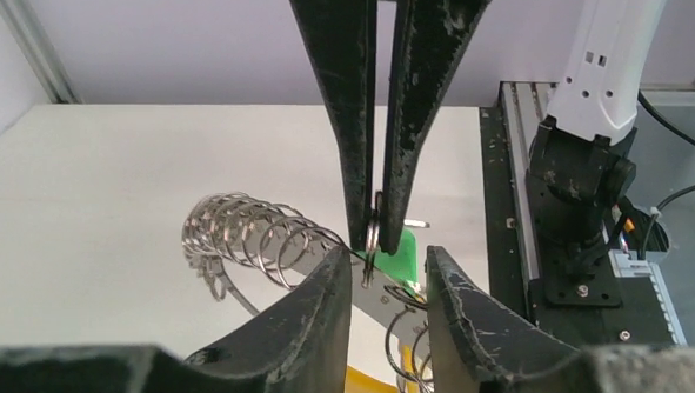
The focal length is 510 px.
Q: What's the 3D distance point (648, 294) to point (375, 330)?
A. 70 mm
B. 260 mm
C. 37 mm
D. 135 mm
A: B
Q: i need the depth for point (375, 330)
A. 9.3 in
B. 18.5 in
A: B
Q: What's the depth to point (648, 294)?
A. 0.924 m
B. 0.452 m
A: B
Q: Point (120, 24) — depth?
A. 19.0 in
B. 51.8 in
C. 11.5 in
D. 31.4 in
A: D
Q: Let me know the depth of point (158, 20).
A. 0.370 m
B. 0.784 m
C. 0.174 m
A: B
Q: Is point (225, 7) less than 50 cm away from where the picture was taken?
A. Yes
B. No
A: B
